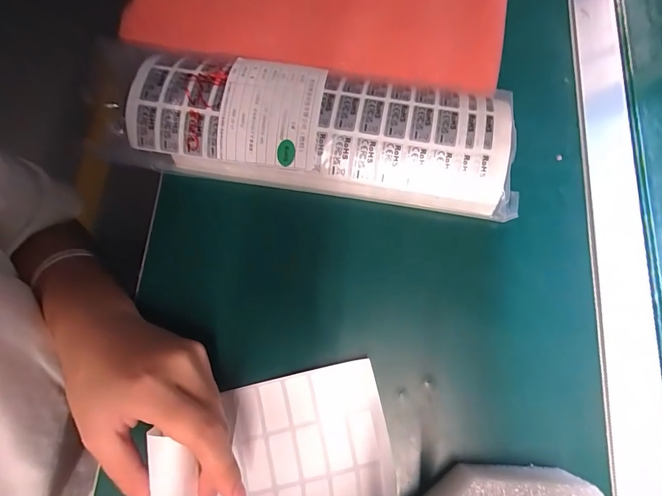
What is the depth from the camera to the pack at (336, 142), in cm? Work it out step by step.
Edges: (106, 105), (513, 158)
Real size across the line of sight ≈ 32.6 cm
Size in pixels = √((513 − 106)² + (158 − 105)²) = 410 px
Focal length ≈ 350 px
Distance from the camera = focal length × real size / size in pixels = 350 × 32.6 / 410 = 27.8 cm
